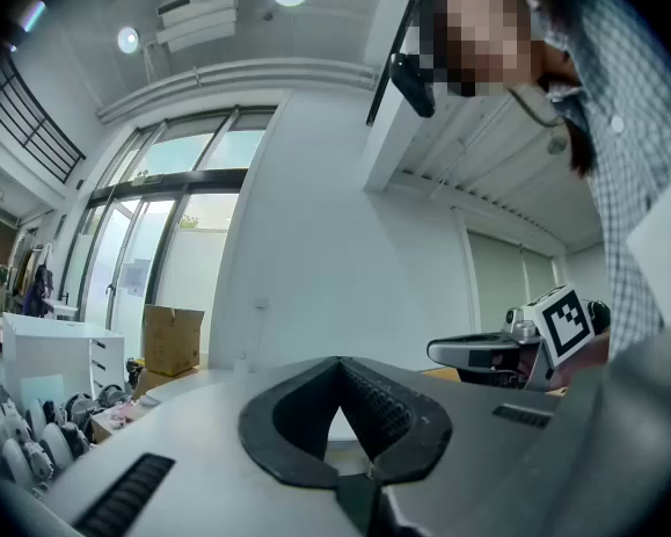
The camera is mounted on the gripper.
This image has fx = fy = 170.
<question>Need depth of the point at x=218, y=334 from the camera. In m, please. Roughly is fine.</question>
<answer>1.1</answer>
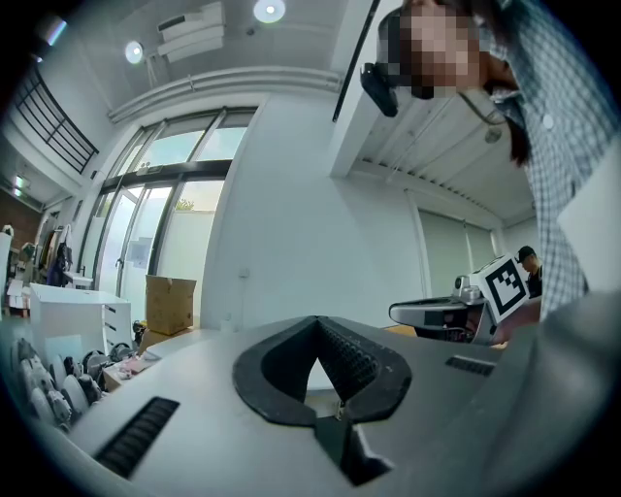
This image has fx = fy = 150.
<question>Need depth of the point at x=188, y=229 from the camera. In m, please. Roughly is fine.</question>
<answer>1.5</answer>
